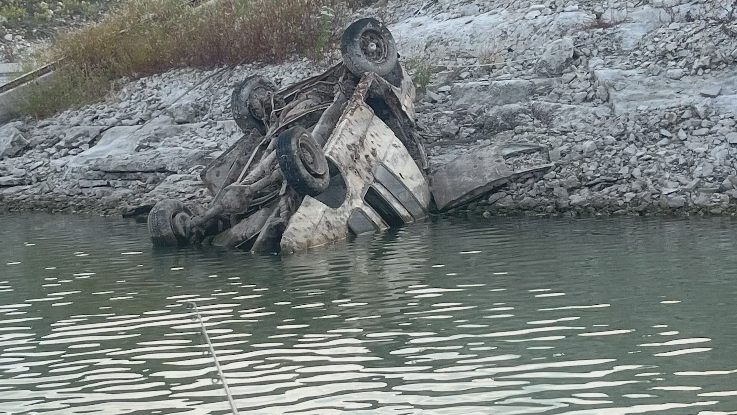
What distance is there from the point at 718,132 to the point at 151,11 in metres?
16.0

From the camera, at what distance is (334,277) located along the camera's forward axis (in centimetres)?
1116

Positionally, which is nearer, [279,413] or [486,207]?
[279,413]

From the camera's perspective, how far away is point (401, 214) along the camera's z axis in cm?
1518

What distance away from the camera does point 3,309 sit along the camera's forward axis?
33.9ft

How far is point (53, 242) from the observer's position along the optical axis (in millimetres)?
15516

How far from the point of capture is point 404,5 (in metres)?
24.5

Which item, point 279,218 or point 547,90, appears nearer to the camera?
point 279,218

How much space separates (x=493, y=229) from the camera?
1427 cm

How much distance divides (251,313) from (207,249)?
484cm

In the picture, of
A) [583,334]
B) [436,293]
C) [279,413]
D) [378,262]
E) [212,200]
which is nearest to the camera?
[279,413]

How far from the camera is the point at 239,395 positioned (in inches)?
261

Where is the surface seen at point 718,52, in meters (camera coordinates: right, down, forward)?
(5.83, -2.57, 17.75)

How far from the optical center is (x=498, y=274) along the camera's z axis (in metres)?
10.6

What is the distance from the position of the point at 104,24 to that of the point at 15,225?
1023 centimetres

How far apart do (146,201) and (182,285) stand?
27.9 feet

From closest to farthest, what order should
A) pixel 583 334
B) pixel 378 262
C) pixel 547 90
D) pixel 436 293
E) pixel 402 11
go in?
pixel 583 334 → pixel 436 293 → pixel 378 262 → pixel 547 90 → pixel 402 11

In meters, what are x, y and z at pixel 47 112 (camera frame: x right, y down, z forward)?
(-7.52, -2.24, 24.98)

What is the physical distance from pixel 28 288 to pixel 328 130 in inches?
207

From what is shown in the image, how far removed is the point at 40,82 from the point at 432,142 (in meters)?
11.9

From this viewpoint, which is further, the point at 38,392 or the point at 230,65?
the point at 230,65

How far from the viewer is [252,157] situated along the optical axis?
1540cm

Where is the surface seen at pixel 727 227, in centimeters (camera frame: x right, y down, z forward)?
(443, 24, 1316)
